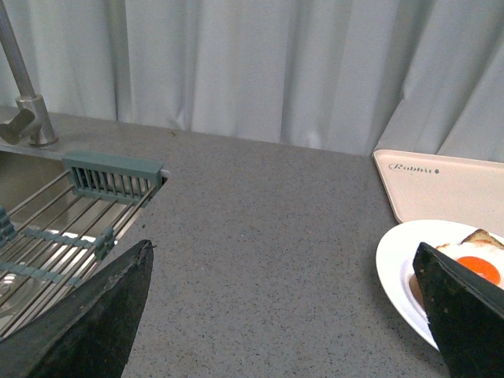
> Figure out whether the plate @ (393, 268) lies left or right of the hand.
right
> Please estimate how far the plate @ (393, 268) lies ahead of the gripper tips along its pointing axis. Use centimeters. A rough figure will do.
20 cm
